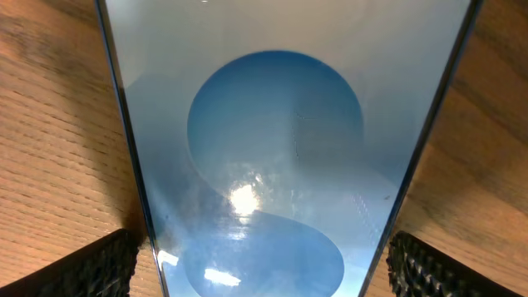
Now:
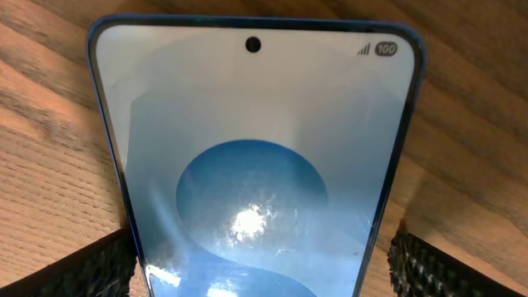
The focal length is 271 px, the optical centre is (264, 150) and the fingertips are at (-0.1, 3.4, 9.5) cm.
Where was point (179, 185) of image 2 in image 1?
[190, 113]
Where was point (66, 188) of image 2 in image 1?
[50, 123]
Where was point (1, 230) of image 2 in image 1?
out of view
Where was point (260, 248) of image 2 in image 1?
[281, 190]
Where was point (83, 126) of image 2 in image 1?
[65, 39]
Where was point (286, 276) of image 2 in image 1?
[305, 225]
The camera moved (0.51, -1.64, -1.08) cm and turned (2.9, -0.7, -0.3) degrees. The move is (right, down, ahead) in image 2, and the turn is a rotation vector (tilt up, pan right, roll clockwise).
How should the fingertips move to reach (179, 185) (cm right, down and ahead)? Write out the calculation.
Same point in image 1: (190, 113)
Lens distortion: small
Without the rotation = (190, 113) rotated by (-2.9, 0.7, 0.3) degrees = (194, 127)
Disparity in y = 127 - 185 = -58 px
Pixels from centre = 127 - 150 = -23 px
Depth = (focal length · move down - pixels from centre · move ahead) / disparity = (271 · (-1.64) - (-23) · (-1.08)) / (-58) = (-444.44 - 24.84) / (-58) = -469.28 / (-58) = 8.1 cm
Right of the camera = (x - centre x) · depth / focal length = (179 - 264) · 8.1 / 271 = -2.5 cm
Down from the camera = (y - centre y) · depth / focal length = (185 - 150) · 8.1 / 271 = 1.0 cm
Offset = (right, down, depth) - fingertips = (-2.5, 1.0, 8.1) - (-0.1, 3.4, 9.5) = (-2.4, -2.4, -1.4) cm
Would the fingertips close on that exact spot? no
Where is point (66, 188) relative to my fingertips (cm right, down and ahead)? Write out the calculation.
Same point in image 1: (50, 123)
Lens distortion: small
Without the rotation = (50, 123) rotated by (-2.9, 0.7, 0.3) degrees = (56, 136)
Disparity in y = 136 - 188 = -52 px
Pixels from centre = 136 - 150 = -14 px
Depth = (focal length · move down - pixels from centre · move ahead) / disparity = (271 · (-1.64) - (-14) · (-1.08)) / (-52) = (-444.44 - 15.12) / (-52) = -459.56 / (-52) = 8.8 cm
Right of the camera = (x - centre x) · depth / focal length = (66 - 264) · 8.8 / 271 = -6.4 cm
Down from the camera = (y - centre y) · depth / focal length = (188 - 150) · 8.8 / 271 = 1.2 cm
Offset = (right, down, depth) - fingertips = (-6.4, 1.2, 8.8) - (-0.1, 3.4, 9.5) = (-6.3, -2.2, -0.7) cm
Would the fingertips close on that exact spot? no
